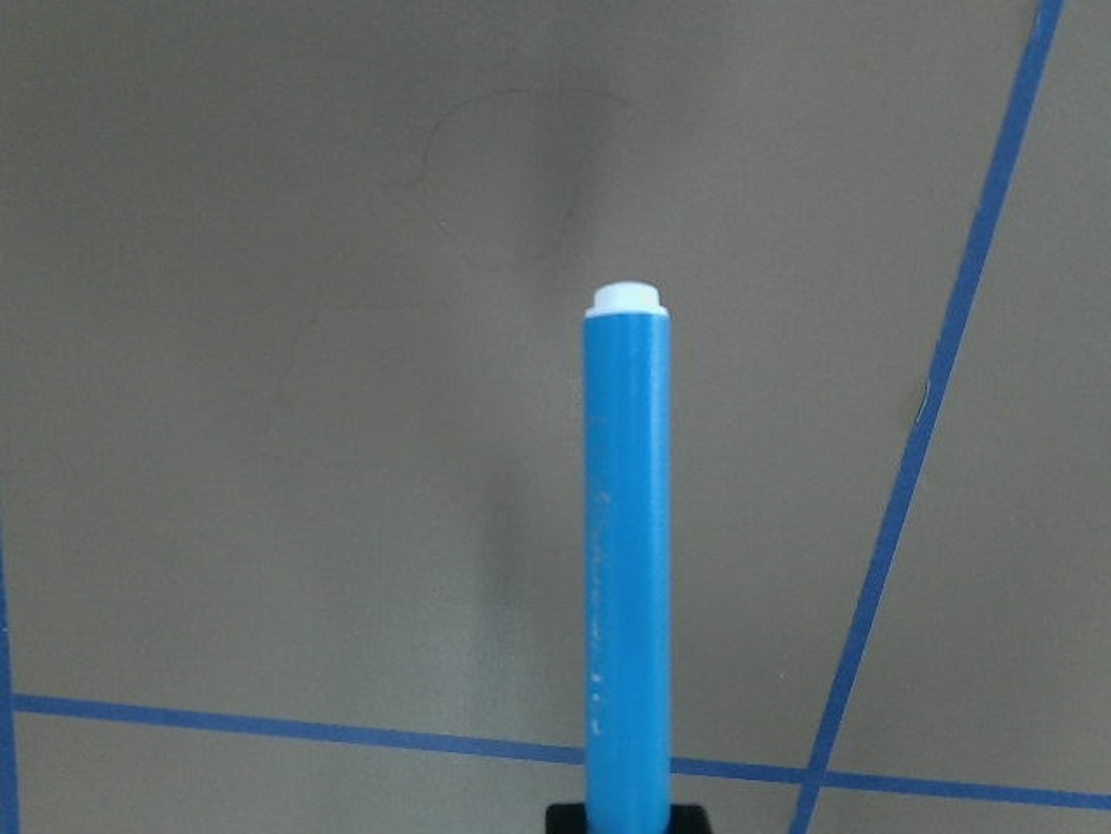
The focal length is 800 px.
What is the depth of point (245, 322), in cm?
33.2
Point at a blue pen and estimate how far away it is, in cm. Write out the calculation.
Position in the image: (627, 329)
Edges: (585, 557), (669, 557)
Span in the image = 669 - 585 = 84 px
Real span: about 1.5 cm
Depth = focal length * real span / span in the image = 800 * 1.5 / 84 = 14.3 cm
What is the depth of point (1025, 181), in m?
0.33
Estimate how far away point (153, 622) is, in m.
0.37
